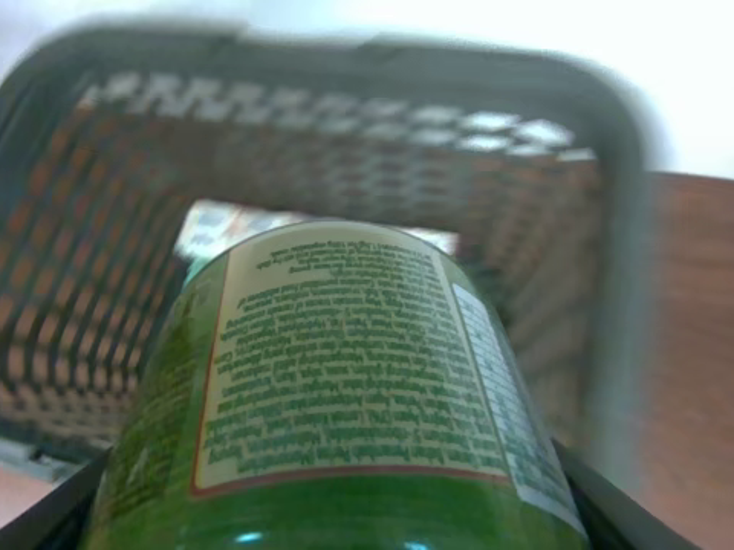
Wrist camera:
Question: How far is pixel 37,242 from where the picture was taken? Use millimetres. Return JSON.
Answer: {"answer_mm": 381}

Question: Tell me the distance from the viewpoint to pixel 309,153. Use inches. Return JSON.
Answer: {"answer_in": 16.4}

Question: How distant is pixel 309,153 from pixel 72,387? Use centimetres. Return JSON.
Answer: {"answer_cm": 28.1}

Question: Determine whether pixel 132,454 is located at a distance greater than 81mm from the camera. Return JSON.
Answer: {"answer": false}

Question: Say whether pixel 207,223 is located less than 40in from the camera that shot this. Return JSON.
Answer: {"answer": true}

